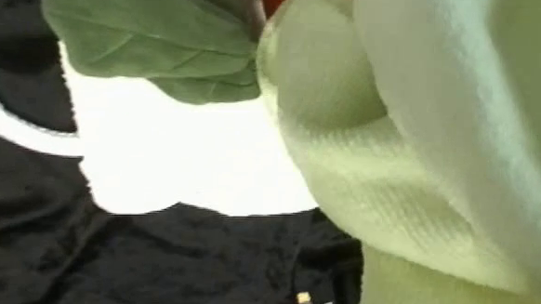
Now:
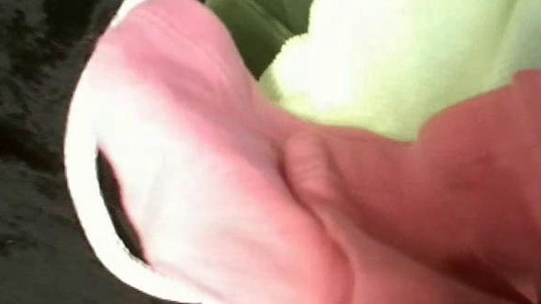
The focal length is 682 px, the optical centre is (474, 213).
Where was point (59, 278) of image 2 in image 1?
out of view
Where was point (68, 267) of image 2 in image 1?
out of view
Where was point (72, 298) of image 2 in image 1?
out of view
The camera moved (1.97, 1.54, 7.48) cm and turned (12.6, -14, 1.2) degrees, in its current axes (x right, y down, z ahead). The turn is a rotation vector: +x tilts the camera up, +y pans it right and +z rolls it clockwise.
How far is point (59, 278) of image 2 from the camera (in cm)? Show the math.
Same point in image 1: out of view, so can't triangulate
Depth ≈ 36.9 cm
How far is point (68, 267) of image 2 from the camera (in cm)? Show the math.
Same point in image 1: out of view, so can't triangulate
Depth ≈ 36.7 cm
